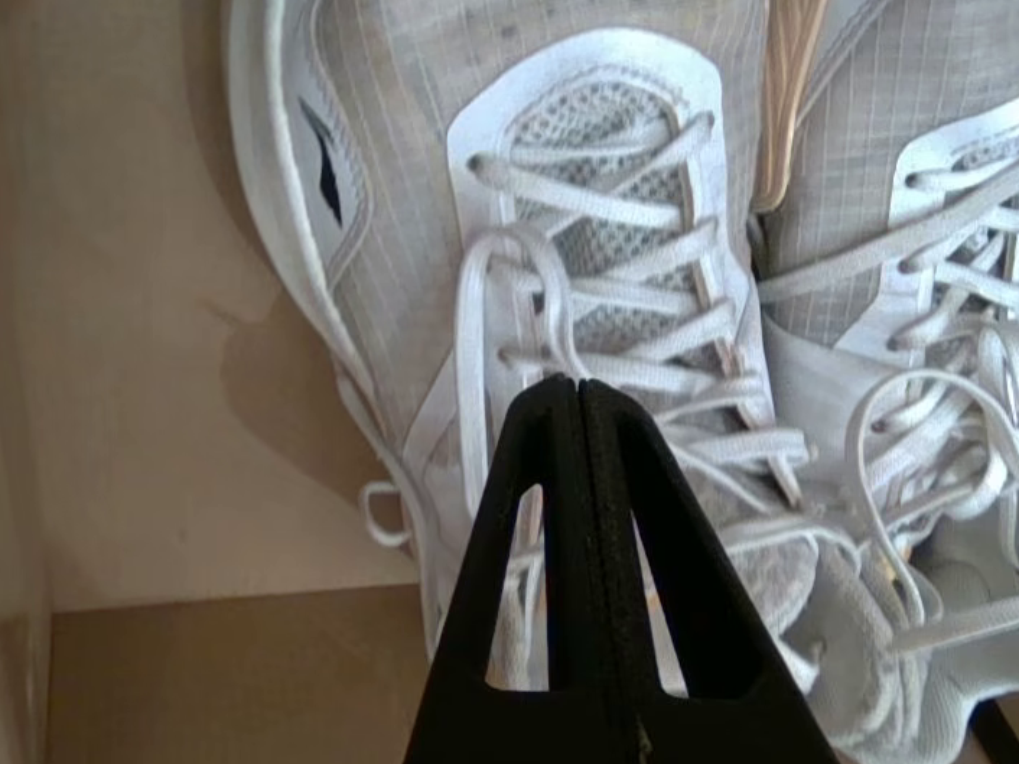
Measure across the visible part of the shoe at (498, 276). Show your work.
True span ≈ 7.7 cm
Edge pixels: (294, 296), (748, 253)
Span in pixels = √((748 − 294)² + (296 − 253)²) = 456 px
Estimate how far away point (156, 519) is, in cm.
29.8
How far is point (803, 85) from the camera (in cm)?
16.6
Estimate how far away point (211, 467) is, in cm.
29.3
